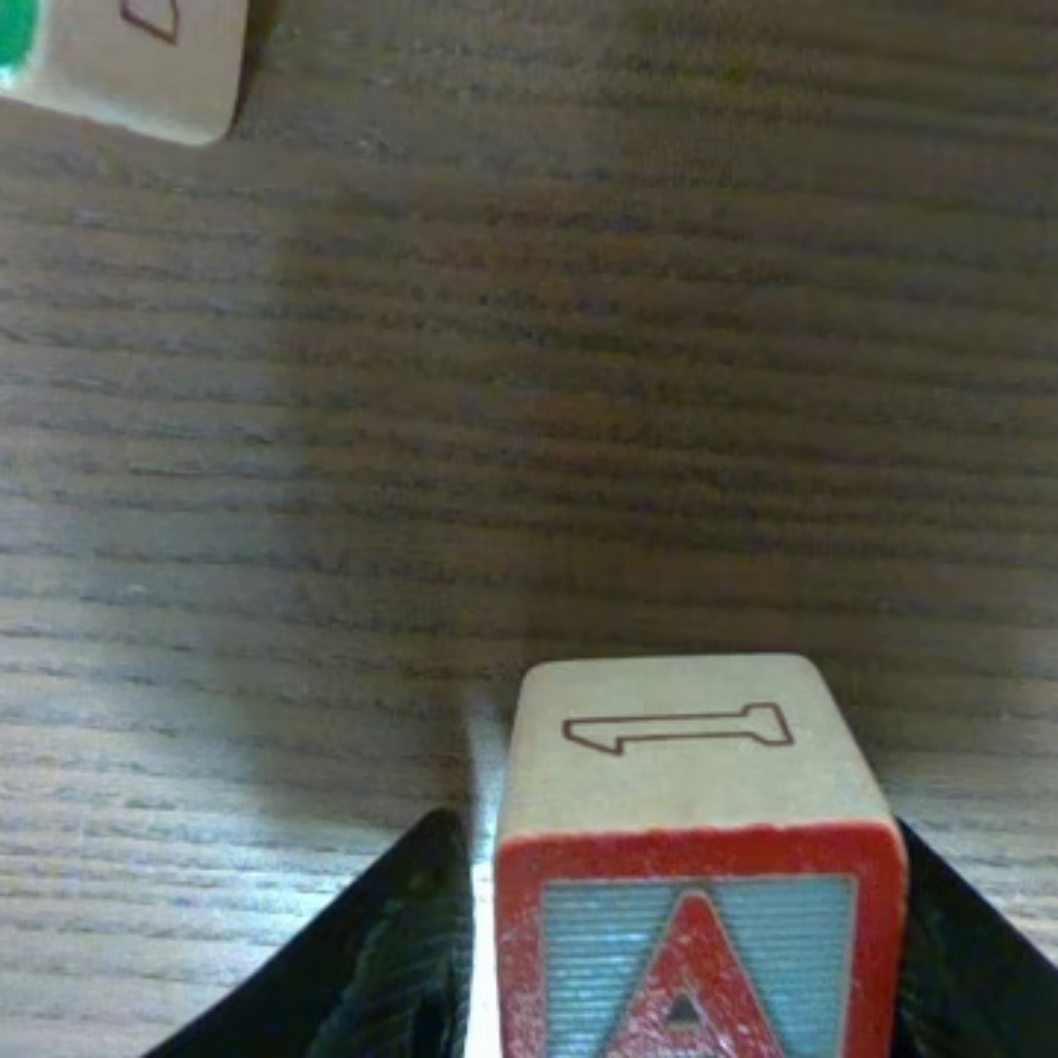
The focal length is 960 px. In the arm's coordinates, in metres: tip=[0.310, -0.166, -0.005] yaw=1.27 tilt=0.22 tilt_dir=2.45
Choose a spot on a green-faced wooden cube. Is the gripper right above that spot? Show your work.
Green-faced wooden cube: at (142, 74)
Spot straight below the gripper: (642, 867)
Gap right in the picture: about -0.034 m
Gap up in the picture: about 0.070 m
Picture right, in the arm's axes = (cos(yaw), sin(yaw)) = (cos(1.27), sin(1.27)) = (0.296, 0.955)
Picture up, in the arm's axes = (-sin(yaw), cos(yaw)) = (-0.955, 0.296)
Move = gap right * picture right + gap up * picture up = -0.034 * (0.296, 0.955) + 0.070 * (-0.955, 0.296) = (-0.077, -0.012) m
Goal = tip + move = (0.310, -0.166) + (-0.077, -0.012) = (0.233, -0.178) m
Length of the move = sqrt((-0.077)^2 + (-0.012)^2) = 0.078 m
Lined up (within 0.02 m)? 0.078 >= 0.02, so no
